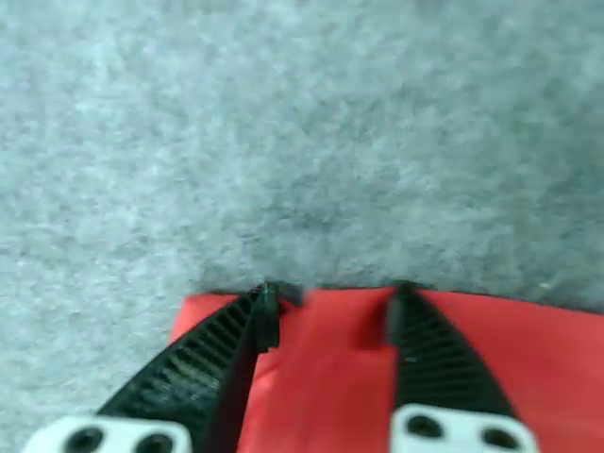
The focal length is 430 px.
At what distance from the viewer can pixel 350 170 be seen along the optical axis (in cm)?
10.4

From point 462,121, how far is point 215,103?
56 millimetres

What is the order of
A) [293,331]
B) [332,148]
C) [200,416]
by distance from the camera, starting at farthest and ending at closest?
[293,331] → [332,148] → [200,416]

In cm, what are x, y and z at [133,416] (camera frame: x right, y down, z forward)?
(-3.0, 3.6, 8.0)

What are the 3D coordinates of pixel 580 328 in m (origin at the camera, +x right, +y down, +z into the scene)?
(0.076, 0.028, 0.114)

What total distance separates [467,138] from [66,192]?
0.324ft

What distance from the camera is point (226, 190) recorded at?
0.352 feet

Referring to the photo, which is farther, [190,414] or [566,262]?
[566,262]

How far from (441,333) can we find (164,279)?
0.242 ft

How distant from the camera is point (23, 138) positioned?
10.3 centimetres

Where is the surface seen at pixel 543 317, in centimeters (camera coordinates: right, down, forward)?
(6.7, 2.5, 11.5)

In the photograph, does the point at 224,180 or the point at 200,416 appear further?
the point at 224,180

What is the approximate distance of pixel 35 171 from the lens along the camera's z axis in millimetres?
107

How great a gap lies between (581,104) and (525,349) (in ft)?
0.21

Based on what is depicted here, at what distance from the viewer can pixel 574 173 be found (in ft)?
0.34

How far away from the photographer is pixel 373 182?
0.347ft

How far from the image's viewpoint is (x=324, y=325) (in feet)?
0.40

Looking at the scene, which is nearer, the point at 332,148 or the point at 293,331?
the point at 332,148

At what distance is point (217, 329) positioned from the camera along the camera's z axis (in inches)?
4.13

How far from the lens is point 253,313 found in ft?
0.36

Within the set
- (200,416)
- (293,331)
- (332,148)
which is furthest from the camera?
(293,331)

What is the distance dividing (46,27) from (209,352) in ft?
0.26

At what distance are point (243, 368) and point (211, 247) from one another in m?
0.03
